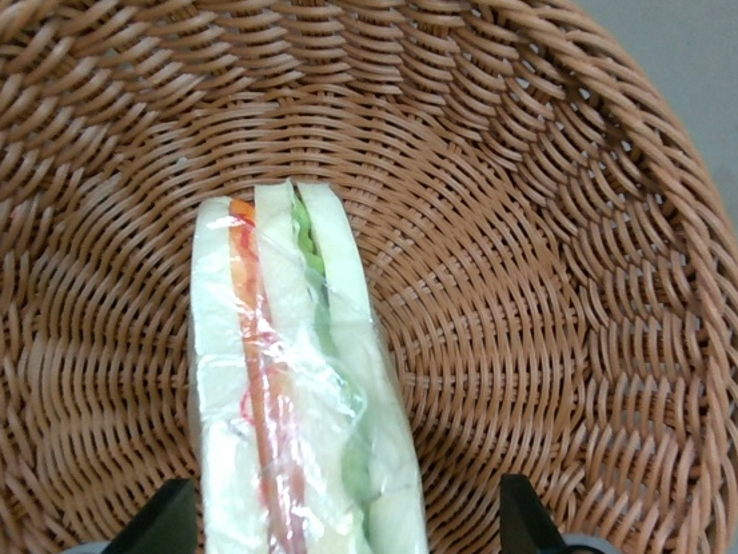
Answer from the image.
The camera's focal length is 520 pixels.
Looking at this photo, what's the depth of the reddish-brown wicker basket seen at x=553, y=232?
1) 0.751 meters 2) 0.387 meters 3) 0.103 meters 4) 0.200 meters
4)

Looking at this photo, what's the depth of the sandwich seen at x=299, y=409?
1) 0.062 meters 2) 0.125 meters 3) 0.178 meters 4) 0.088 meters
2)

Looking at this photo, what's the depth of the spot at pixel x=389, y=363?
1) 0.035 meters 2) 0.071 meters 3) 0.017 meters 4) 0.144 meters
4)

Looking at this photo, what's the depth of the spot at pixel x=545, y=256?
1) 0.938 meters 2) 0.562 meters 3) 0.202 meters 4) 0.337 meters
3)

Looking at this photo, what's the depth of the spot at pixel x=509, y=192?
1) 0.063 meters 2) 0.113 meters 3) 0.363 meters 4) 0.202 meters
4)

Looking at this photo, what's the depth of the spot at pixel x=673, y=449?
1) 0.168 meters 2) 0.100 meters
1)

